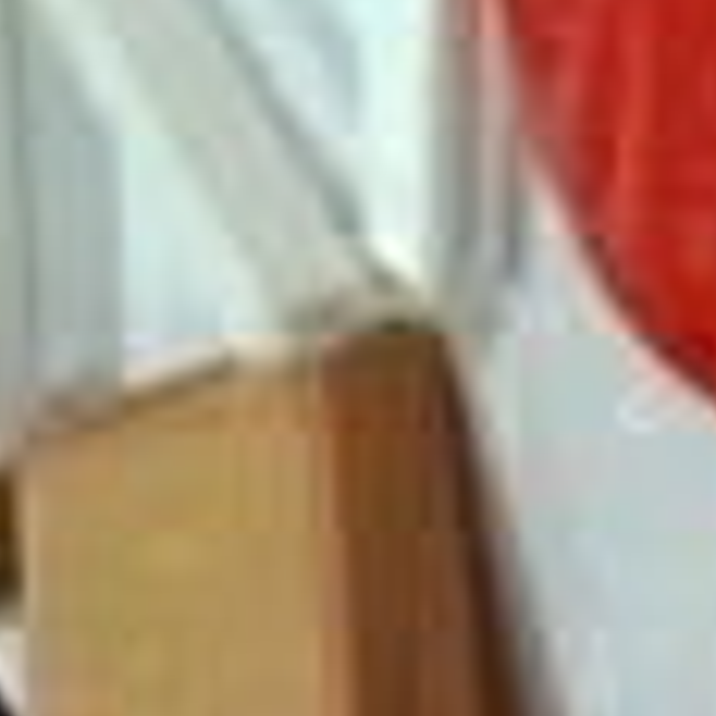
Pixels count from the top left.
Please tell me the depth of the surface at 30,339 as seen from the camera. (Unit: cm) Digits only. 21.9
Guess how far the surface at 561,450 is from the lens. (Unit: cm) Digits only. 14.7
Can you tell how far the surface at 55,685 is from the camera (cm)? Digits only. 21.0
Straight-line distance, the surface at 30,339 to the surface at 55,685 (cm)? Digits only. 3.9
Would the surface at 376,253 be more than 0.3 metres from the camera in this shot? No
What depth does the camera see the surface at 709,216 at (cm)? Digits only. 10.5
